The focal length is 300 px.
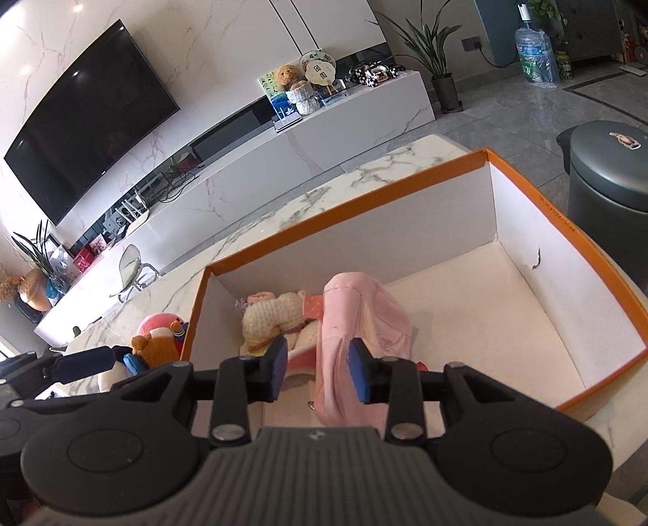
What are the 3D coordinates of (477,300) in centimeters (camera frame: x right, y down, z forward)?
(14.6, 2.5, 25.4)

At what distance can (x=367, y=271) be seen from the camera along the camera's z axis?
29.7 centimetres

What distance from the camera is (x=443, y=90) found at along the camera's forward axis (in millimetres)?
1338

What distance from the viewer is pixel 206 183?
1.426 meters

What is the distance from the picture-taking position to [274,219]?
535 millimetres

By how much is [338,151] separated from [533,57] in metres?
1.447

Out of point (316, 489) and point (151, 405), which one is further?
point (151, 405)

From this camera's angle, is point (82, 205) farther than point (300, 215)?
Yes

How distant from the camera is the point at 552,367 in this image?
0.177 metres

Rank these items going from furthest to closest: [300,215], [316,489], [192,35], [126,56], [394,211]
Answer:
[192,35] → [126,56] → [300,215] → [394,211] → [316,489]

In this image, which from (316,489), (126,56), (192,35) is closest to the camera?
(316,489)

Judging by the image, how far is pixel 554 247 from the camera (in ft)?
0.531

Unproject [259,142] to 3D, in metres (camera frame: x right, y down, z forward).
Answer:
(-0.297, -0.652, 1.405)

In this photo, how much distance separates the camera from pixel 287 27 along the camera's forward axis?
1195mm

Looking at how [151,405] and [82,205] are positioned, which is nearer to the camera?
[151,405]

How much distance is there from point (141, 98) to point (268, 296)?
1548 mm

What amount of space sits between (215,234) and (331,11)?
1406mm

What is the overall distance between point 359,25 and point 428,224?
1631 millimetres

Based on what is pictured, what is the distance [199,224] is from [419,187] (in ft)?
4.966

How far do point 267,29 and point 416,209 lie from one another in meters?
1.568

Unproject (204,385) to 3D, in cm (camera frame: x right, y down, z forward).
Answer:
(-3.5, 3.5, 8.4)

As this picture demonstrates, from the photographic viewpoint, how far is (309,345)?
0.793 feet

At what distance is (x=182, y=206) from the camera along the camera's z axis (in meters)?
1.466
